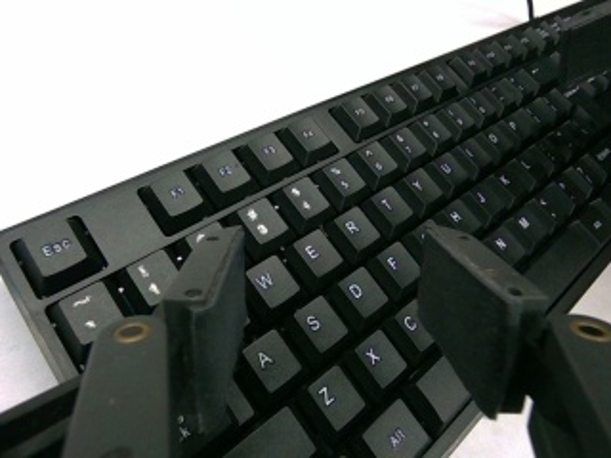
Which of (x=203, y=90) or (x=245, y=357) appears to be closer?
(x=245, y=357)

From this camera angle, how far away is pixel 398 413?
12.2 centimetres

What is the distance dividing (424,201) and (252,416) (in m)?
0.10

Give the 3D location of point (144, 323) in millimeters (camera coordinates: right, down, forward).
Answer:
(-27, 16, 68)

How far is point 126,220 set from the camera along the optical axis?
127mm

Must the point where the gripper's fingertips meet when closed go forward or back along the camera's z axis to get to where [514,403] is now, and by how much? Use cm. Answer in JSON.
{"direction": "back", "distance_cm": 3.9}

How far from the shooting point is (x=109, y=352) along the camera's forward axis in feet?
0.20

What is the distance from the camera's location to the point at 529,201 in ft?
0.60

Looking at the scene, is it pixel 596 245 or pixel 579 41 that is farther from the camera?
pixel 596 245

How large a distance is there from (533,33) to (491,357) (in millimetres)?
250

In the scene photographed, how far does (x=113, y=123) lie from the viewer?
0.543 feet

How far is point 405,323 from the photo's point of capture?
0.14 m

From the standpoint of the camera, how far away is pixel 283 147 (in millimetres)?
153

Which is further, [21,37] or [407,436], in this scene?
[21,37]

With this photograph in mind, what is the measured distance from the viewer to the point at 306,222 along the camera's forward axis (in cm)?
14.2

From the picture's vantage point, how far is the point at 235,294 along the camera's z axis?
0.09 metres

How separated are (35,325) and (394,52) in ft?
0.74

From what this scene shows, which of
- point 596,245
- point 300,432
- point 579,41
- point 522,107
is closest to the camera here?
point 300,432

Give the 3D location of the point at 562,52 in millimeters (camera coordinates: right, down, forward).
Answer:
(99, -68, 160)

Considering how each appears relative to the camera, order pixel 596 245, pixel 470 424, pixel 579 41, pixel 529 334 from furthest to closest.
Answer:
pixel 596 245, pixel 579 41, pixel 470 424, pixel 529 334

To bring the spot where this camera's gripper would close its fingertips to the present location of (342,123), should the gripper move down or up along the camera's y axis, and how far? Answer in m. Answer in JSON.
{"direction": "up", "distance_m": 0.052}

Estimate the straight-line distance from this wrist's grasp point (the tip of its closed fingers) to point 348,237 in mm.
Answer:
31

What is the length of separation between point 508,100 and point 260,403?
0.621ft

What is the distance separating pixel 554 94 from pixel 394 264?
159mm

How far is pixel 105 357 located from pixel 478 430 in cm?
13.5

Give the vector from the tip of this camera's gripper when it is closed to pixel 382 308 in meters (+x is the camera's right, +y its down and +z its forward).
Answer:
(0.017, 0.019, 0.023)

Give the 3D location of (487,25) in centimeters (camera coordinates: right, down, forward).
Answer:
(12.7, -14.2, 28.8)
